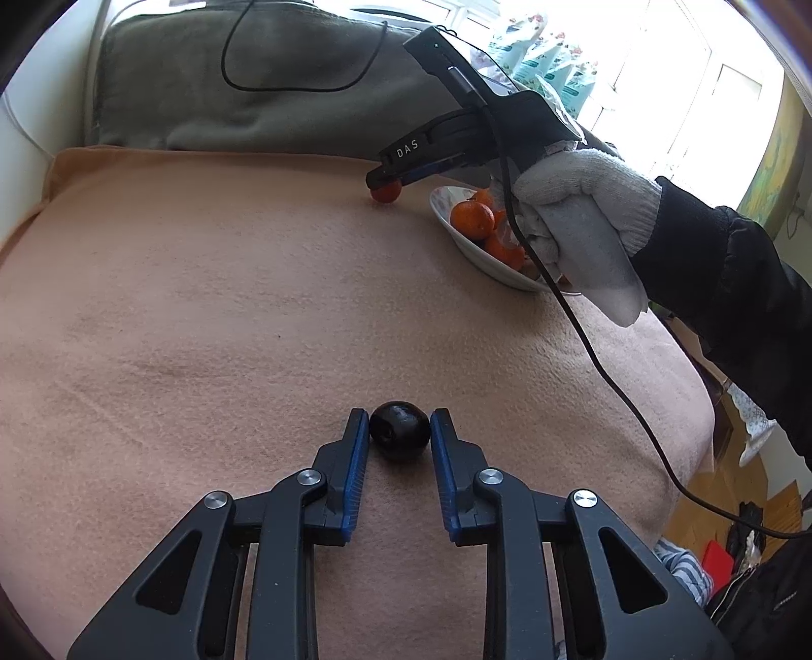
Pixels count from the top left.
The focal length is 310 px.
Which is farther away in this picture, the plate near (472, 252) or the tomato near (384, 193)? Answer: the tomato
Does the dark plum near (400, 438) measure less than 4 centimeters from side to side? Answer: yes
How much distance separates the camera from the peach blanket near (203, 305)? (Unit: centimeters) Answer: 14.5 centimeters
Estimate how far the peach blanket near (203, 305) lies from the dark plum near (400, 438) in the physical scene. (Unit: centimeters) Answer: 12.4 centimeters
